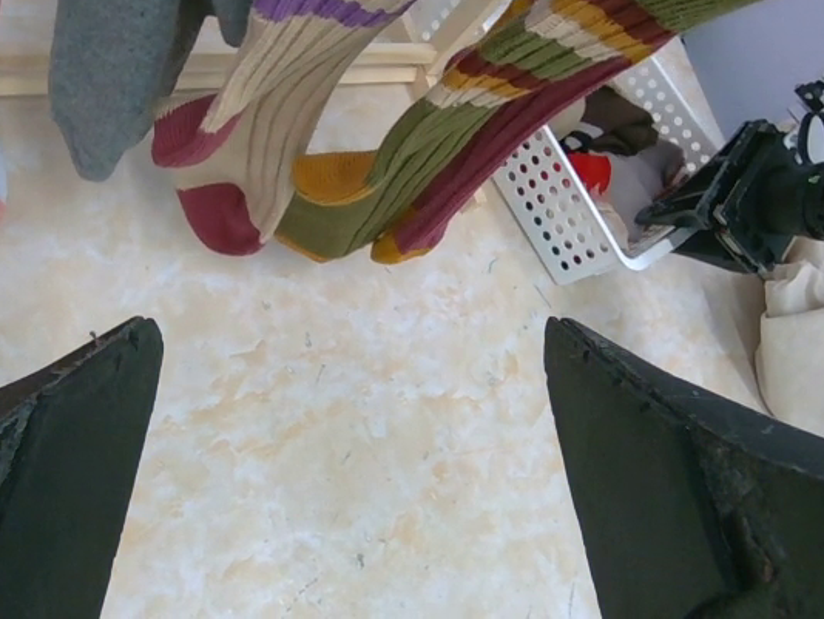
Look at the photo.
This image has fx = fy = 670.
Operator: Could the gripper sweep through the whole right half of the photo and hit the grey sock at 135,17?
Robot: no
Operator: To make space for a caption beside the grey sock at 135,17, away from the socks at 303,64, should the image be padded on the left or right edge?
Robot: left
